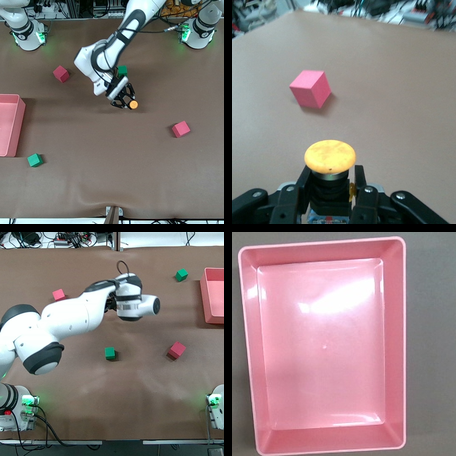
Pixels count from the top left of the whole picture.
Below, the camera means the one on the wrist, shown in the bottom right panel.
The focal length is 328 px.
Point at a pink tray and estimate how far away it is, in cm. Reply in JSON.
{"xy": [247, 349], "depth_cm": 50.6}
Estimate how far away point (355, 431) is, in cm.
60.1
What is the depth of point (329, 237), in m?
0.553
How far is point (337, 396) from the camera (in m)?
0.614
